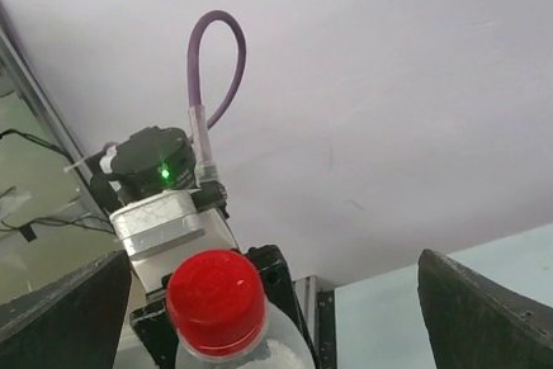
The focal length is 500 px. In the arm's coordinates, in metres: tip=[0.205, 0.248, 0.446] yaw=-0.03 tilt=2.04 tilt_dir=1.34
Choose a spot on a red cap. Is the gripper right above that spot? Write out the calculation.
Red cap: at (216, 299)
Spot straight below the gripper: below the image
Error right in the image ≈ -0.023 m
Error up in the image ≈ 0.002 m
Image right, in the arm's axes = (cos(yaw), sin(yaw)) = (cos(-0.03), sin(-0.03)) = (1.000, -0.030)
Image up, in the arm's axes = (-sin(yaw), cos(yaw)) = (0.030, 1.000)
Move = error right · image right + error up · image up = -0.023 · (1.000, -0.030) + 0.002 · (0.030, 1.000) = (-0.023, 0.003) m
New position = tip + move = (0.205, 0.248) + (-0.023, 0.003) = (0.182, 0.251) m
Distance to move = √((-0.023)² + 0.003²) = 0.023 m
Lined up (within 0.02 m)? 0.023 ≥ 0.02, so no
